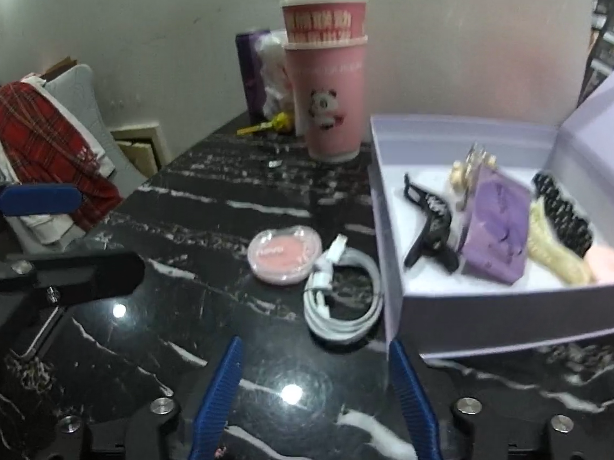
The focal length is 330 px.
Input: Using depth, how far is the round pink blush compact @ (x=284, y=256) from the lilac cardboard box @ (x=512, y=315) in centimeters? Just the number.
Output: 15.8
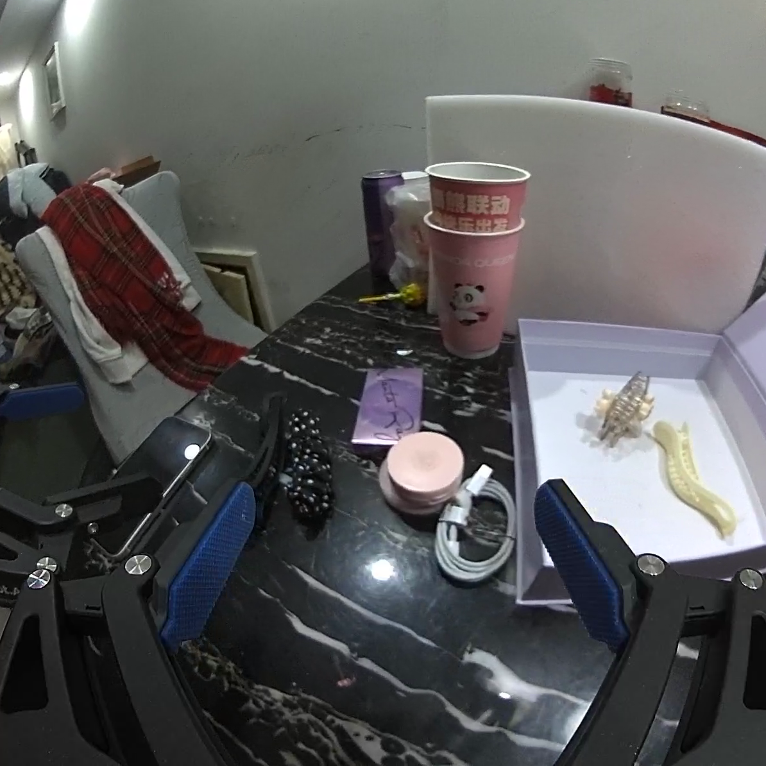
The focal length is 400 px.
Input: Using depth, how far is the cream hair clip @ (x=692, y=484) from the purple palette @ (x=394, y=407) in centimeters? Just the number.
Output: 24.4
